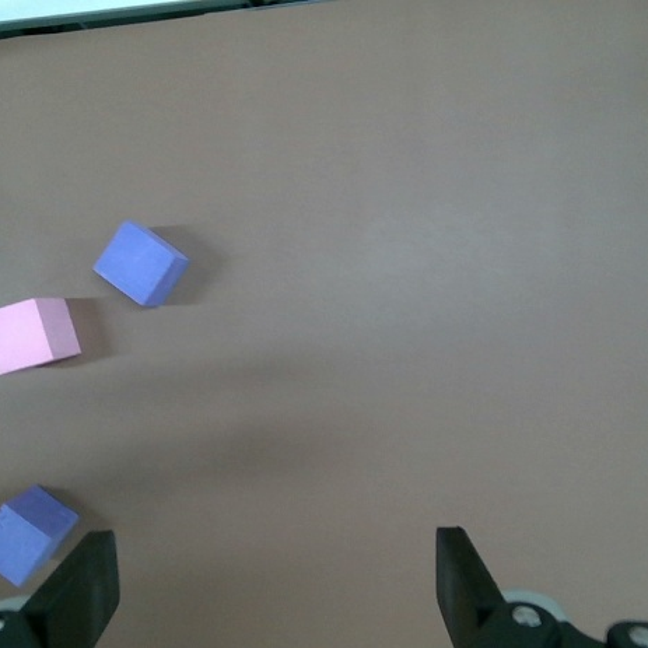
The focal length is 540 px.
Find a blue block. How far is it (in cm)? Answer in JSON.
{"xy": [137, 262], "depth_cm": 51.1}
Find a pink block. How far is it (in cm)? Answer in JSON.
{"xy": [28, 335], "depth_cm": 51.8}
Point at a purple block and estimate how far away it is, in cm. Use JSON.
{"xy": [32, 524], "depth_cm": 53.6}
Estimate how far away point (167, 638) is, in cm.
60.1
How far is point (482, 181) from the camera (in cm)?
55.2
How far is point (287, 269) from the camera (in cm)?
56.6
